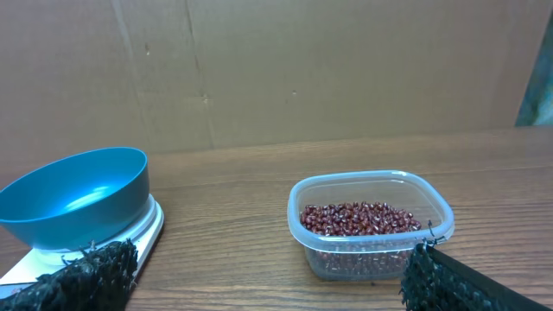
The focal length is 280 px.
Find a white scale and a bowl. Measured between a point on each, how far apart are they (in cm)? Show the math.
White scale: at (41, 262), depth ≈ 33.0 cm
Bowl: at (361, 257), depth ≈ 26.4 cm
Offset in the image plane ≈ 36.0 cm
Depth offset = 33.0 − 26.4 = 6.6 cm
Total distance = √(offset in the image plane² + depth offset²) = √(36.0² + 6.6²) = 36.6 cm
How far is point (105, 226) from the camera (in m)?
0.311
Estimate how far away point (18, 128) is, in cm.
64.7
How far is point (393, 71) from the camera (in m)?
0.565
